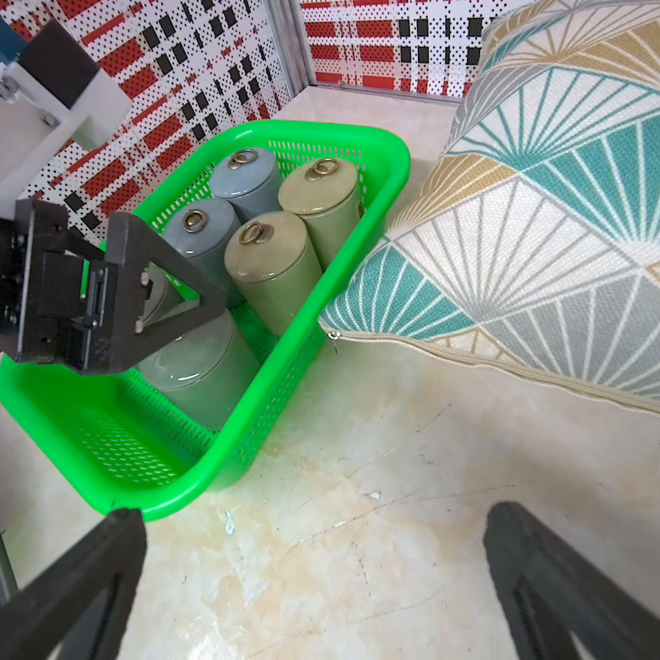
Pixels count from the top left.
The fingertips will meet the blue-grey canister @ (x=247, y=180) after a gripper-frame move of 6.8cm left, 4.1cm up and 35.2cm forward.
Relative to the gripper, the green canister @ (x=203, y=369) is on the left.
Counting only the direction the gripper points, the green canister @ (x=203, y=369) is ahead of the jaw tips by 16.8cm.
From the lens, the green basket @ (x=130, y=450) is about 31.0cm away.
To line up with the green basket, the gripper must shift left.
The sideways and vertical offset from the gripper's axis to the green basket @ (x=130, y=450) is 15.2cm left and 13.9cm down.
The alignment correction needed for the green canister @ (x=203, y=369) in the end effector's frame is 8.0cm left and 6.2cm down.
